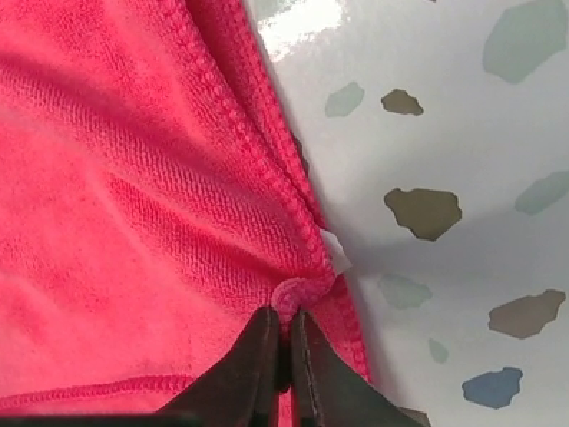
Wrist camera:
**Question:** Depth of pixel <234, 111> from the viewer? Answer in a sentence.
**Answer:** The estimated depth of pixel <234, 111> from the camera is 15.2 cm.

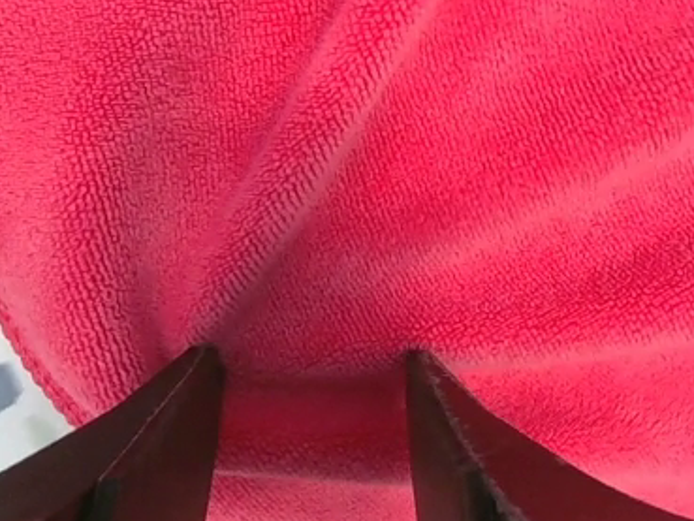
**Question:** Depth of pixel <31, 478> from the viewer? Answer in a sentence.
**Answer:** The estimated depth of pixel <31, 478> from the camera is 8.4 cm.

